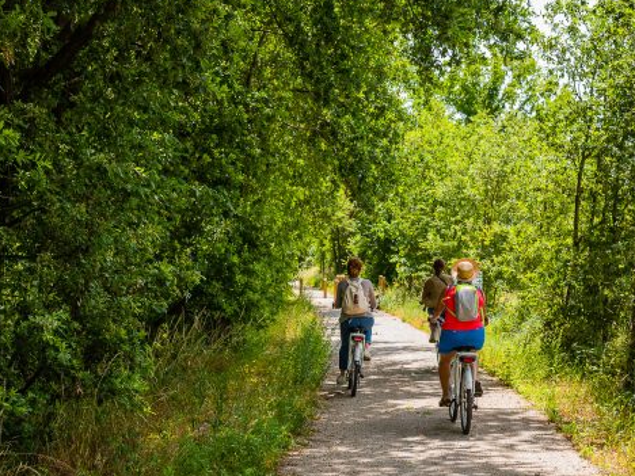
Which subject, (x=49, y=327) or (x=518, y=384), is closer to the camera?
(x=49, y=327)

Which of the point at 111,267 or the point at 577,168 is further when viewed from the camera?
the point at 577,168

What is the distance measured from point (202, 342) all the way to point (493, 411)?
15.0ft

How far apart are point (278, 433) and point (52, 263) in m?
2.89

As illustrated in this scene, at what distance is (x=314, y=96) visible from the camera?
12.9 meters

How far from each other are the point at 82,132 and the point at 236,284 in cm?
900

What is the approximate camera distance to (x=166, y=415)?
953 cm

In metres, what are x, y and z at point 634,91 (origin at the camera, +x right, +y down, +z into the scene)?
(4.74, -2.20, 12.69)

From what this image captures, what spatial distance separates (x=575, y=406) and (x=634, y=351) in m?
2.00

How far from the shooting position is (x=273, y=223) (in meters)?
16.8

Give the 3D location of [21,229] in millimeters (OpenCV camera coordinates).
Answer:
(-2357, -66, 7203)

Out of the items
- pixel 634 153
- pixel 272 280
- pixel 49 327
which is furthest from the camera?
pixel 272 280

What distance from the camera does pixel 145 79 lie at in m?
7.33

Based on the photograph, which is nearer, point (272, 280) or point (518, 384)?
point (518, 384)

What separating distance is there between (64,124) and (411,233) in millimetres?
28999

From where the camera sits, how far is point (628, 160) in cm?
1353

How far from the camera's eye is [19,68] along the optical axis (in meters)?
7.35

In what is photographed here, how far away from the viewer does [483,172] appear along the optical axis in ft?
88.7

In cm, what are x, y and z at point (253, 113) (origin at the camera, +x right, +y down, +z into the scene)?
(-93, -183, 1287)

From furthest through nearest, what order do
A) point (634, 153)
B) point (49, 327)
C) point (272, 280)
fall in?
point (272, 280)
point (634, 153)
point (49, 327)

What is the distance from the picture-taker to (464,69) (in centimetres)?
1247

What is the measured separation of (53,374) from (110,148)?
6.43 ft

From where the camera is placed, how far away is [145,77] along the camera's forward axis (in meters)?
7.35
